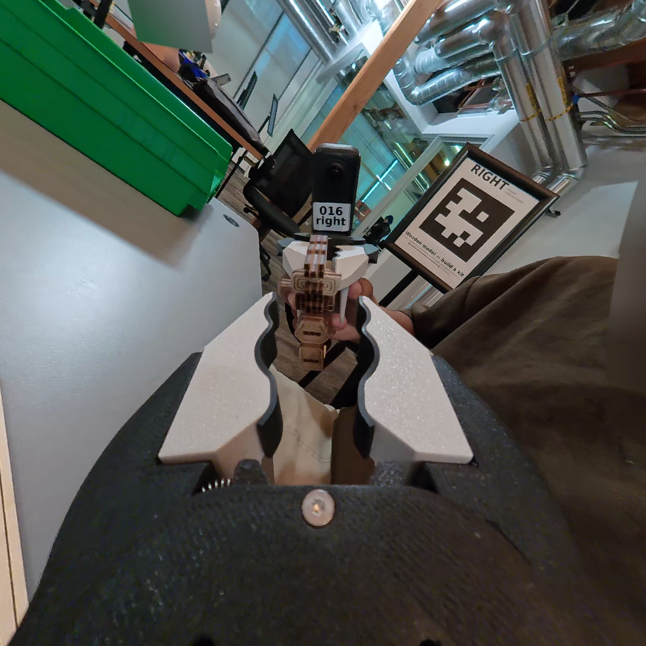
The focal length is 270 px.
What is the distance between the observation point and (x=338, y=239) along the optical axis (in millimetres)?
255

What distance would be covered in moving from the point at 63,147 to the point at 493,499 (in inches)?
17.88

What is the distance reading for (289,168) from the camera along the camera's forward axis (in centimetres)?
237.2

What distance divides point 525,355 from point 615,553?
0.495 ft

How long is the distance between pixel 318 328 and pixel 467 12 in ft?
10.07

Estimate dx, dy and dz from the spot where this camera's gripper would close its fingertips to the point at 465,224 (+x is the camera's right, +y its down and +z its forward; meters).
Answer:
(0.351, -0.229, 0.516)

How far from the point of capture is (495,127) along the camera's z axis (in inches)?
107.89

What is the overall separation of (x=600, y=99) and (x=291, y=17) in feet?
16.52

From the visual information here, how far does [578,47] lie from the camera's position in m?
1.82

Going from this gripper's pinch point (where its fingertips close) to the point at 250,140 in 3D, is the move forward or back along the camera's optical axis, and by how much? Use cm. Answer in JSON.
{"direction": "forward", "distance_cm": 127.1}

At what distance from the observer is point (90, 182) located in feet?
0.92

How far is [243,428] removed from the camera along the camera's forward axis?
68 millimetres

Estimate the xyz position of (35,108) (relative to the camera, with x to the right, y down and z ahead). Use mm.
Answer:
(-301, -224, 284)

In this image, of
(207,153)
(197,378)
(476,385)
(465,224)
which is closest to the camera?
(197,378)

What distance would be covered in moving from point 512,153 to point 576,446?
3.50 meters

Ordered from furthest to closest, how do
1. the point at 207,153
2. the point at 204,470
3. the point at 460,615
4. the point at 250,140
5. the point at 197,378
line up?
the point at 250,140 > the point at 207,153 > the point at 197,378 > the point at 204,470 > the point at 460,615

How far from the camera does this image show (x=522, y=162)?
2.73m

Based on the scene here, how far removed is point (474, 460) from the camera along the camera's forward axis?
0.06 m

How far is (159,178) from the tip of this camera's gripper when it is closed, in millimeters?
319

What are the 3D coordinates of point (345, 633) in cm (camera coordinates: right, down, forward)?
(0.3, 4.3, 3.7)

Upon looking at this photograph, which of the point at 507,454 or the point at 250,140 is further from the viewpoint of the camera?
the point at 250,140

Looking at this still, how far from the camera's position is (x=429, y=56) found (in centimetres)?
284.6

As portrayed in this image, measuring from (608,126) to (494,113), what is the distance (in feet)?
3.33

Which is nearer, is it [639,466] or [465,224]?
[639,466]

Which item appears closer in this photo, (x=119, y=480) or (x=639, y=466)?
(x=119, y=480)

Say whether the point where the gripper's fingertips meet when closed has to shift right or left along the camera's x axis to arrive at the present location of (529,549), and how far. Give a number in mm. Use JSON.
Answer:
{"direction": "right", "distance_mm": 37}

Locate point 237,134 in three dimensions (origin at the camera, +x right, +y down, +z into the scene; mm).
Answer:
(-443, -976, 1401)
